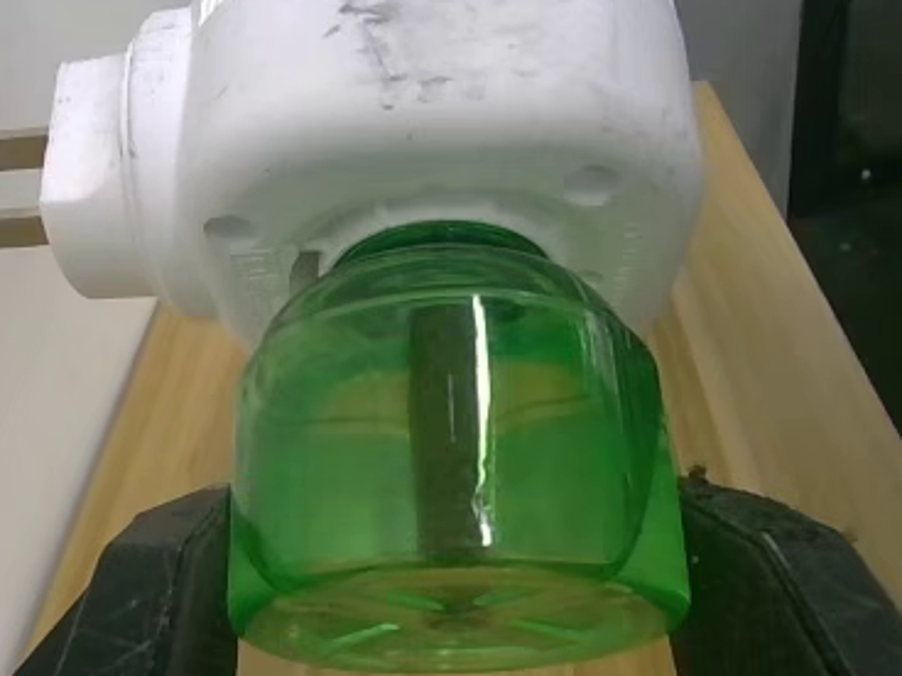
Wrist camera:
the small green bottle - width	4 cm
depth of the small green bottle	7 cm
